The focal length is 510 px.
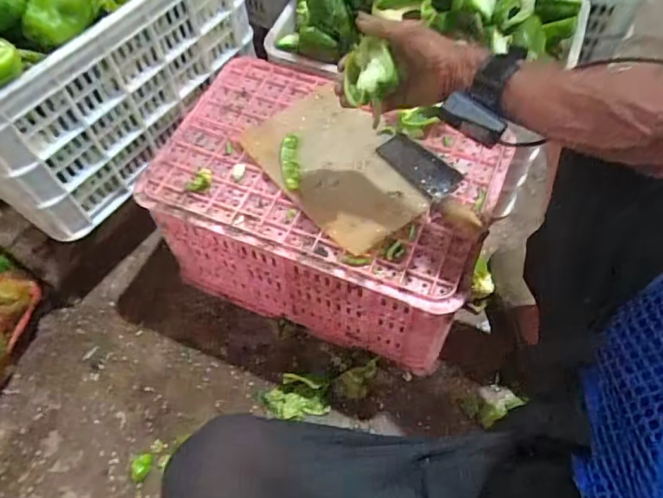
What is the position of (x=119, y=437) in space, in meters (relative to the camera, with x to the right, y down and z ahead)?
(-0.354, 0.315, 0.845)

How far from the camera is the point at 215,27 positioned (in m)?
0.933

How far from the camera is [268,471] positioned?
0.359 metres

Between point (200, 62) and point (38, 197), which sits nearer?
point (38, 197)

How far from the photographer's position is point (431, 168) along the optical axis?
0.752 meters

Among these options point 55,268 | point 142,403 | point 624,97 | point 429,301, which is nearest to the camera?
point 624,97

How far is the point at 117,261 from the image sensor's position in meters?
1.026

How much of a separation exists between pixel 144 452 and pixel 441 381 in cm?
50.8

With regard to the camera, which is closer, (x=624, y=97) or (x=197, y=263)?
(x=624, y=97)

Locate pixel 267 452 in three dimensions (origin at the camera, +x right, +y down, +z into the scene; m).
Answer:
(-0.046, 0.147, 0.366)

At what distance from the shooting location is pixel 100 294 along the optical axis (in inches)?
39.38

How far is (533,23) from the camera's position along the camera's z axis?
2.747ft

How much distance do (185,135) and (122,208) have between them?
0.660 ft

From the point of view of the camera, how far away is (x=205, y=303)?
38.30 inches

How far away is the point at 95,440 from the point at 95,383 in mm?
98

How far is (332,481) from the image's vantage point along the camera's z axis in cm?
36.9

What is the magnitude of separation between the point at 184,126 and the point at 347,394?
52.6cm

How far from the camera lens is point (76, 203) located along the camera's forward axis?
810mm

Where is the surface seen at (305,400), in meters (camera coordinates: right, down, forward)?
(-0.043, 0.256, 0.854)

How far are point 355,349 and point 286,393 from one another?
14.1 cm

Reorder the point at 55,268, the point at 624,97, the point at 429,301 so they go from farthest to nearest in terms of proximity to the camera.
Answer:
1. the point at 55,268
2. the point at 429,301
3. the point at 624,97

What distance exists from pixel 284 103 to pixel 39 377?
64.4 centimetres

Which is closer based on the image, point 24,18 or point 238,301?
point 24,18
